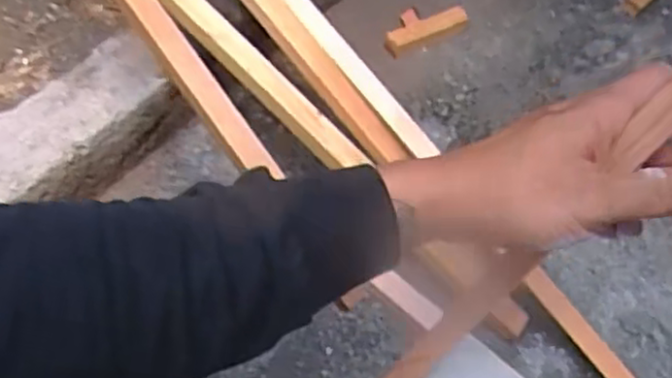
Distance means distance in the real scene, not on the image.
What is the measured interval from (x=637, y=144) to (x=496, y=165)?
0.078m

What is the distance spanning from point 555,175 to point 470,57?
59.2 cm

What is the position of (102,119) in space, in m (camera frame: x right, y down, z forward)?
(-0.220, -0.065, 0.687)

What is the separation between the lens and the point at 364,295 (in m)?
0.681

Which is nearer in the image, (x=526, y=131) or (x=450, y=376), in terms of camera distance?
(x=526, y=131)

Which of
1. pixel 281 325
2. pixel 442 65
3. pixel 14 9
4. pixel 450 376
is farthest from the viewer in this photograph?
pixel 442 65

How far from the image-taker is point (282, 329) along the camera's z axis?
1.074 ft

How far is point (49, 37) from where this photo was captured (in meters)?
0.770

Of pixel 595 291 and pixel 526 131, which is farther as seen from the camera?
pixel 595 291

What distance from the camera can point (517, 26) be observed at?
0.940 meters

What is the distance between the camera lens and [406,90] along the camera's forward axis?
0.864 meters

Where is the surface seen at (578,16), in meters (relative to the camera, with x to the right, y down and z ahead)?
(0.320, -0.227, 0.949)

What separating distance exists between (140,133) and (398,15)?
14.33 inches

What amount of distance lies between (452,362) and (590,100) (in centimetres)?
27.8

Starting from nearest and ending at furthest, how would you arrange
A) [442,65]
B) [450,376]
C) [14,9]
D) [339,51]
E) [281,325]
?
[281,325] < [450,376] < [339,51] < [14,9] < [442,65]

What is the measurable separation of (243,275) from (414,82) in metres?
0.608

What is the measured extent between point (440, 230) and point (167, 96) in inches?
18.10

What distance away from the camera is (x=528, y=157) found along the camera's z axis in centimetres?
34.2

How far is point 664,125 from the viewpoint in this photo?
0.352 metres

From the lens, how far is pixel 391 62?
887 mm

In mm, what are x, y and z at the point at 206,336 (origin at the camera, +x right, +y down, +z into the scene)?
(-56, 64, 308)

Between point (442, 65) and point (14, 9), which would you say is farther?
point (442, 65)

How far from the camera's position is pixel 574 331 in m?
0.642
